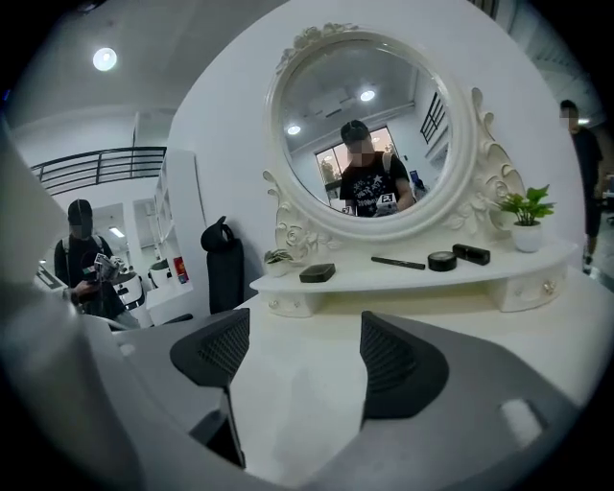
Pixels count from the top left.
(1) How much further from the camera does point (204, 134) appear to be than point (257, 141)? (Unit: mm) Digits only.
Solution: 271
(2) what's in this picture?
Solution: a gripper's jaws reach toward a white vanity with an ornate mirror, a few small black items and potted plants.
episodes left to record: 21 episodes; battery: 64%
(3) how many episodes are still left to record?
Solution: 21 episodes
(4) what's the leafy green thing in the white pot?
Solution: it's a small potted plant.
(5) How far away from the viewer does the thin dark pencil at (397, 263) sit? (Unit: mm) Digits only.
Solution: 256
(6) Let me know whether the black square compact at (318, 272) is farther from the camera than 200 mm.
Solution: yes
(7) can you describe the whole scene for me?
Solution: it's a bright, mostly white room seen through a wide fisheye lens, with gripper jaws in the foreground. a white vanity shelf under a fancy framed mirror holds small dark items and a couple of plants. a person in a black cap and dark t-shirt shows up in the mirror, and someone else in dark clothes is off to the right.
